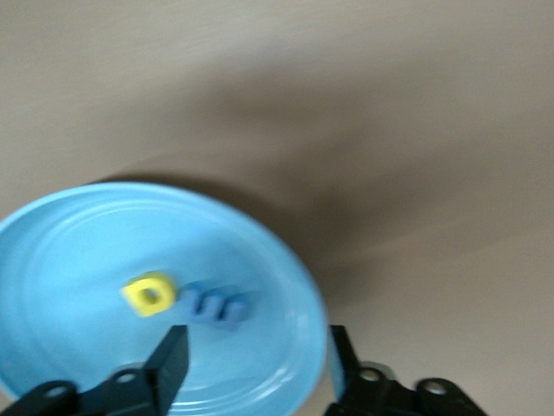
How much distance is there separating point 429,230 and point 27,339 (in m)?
0.25

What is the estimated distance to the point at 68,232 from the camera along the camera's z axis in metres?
0.18

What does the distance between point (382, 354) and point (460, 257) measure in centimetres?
8.6

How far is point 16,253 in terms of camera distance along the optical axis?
17.8cm

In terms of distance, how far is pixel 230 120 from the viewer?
6.74 inches

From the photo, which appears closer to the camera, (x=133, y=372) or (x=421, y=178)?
(x=133, y=372)

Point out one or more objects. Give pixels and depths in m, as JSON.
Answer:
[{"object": "blue plate", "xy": [65, 252], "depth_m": 0.187}]

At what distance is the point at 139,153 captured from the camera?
0.578 ft

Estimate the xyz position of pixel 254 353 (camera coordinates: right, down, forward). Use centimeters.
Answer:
(-1.4, 9.4, 21.8)

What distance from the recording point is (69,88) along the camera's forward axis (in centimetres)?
16.4

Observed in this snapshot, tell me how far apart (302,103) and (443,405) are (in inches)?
5.32

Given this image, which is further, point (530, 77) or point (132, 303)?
point (132, 303)

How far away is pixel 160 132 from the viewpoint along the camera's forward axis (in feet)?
0.56

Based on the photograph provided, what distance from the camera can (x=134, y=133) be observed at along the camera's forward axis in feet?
0.56

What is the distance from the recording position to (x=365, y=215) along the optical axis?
193 millimetres

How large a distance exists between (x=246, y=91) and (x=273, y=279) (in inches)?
3.97

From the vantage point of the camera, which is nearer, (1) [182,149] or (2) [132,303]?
(1) [182,149]

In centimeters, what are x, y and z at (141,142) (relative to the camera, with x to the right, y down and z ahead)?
(-6.9, -3.3, 17.4)
